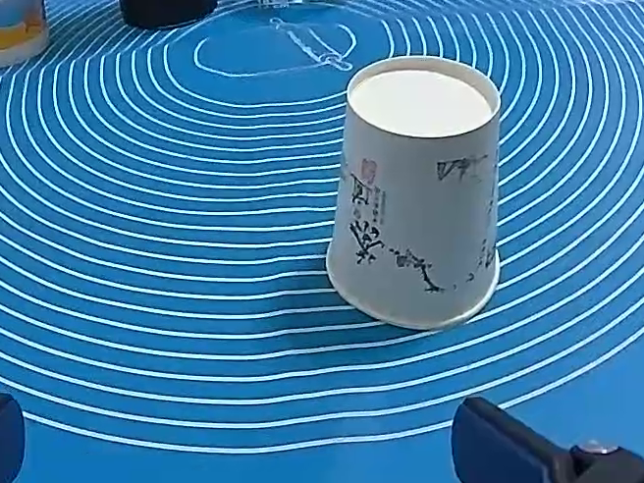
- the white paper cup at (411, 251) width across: 54 mm
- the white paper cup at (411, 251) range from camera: 244 mm
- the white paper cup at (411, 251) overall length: 97 mm
